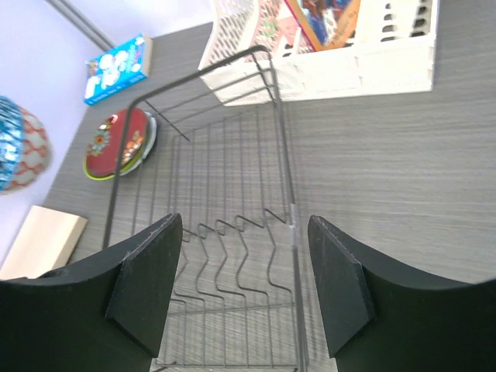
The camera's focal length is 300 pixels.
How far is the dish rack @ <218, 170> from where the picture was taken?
19.6 in
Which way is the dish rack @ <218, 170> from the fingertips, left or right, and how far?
Left by 1.9 in
